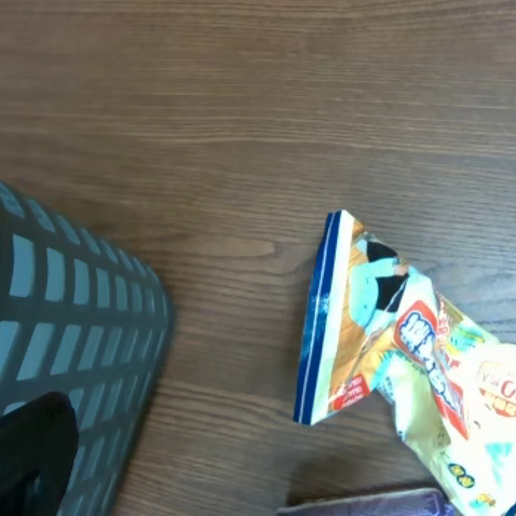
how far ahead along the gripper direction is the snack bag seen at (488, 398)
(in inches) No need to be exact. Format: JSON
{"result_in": 7}
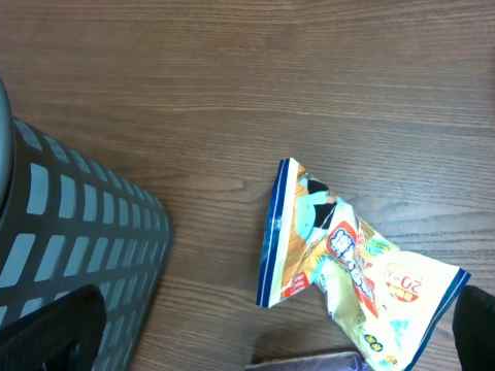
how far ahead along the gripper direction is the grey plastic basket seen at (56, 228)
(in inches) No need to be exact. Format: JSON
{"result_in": 3}
